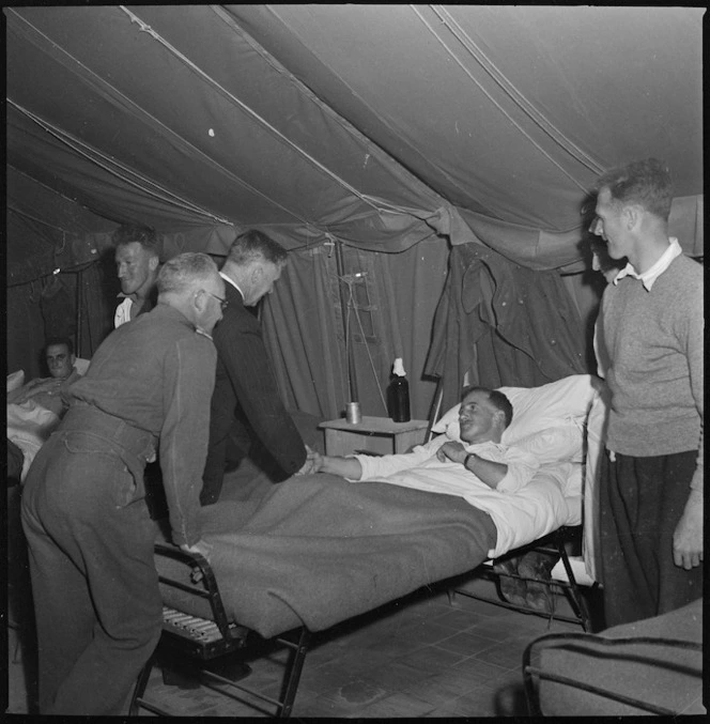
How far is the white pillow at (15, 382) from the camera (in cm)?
662.9
